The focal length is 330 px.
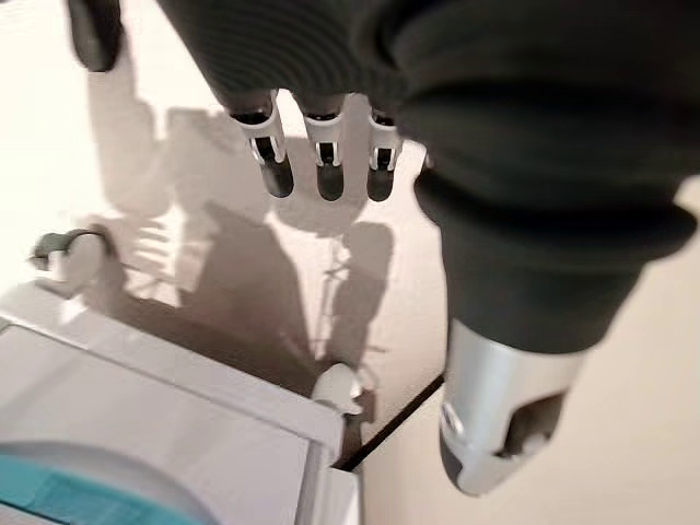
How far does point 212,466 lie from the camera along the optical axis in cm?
45.9

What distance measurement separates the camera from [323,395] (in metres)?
0.675

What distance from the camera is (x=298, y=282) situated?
0.710 m

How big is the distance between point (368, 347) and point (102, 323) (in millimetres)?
500

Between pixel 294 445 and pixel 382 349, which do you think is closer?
pixel 294 445

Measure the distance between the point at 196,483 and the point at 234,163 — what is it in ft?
1.677

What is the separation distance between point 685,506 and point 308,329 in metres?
0.604

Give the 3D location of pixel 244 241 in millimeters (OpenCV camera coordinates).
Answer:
(-200, -96, 682)

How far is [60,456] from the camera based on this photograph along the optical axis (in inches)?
15.22

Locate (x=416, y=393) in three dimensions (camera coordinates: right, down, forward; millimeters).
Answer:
(173, 249, 798)

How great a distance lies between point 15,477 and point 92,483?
2.75 inches

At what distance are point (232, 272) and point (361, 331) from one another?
12.07 inches

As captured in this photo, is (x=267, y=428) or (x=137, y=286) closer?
(x=267, y=428)

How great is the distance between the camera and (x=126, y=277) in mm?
742

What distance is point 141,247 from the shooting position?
70.7 centimetres

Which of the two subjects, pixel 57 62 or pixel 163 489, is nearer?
pixel 163 489

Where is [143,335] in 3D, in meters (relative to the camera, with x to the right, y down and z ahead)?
(-0.339, 0.080, 0.578)

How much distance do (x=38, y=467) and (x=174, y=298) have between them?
1.386 ft

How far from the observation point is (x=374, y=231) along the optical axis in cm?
65.1

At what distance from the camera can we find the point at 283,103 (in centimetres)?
57.4

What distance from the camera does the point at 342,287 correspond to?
2.313 ft
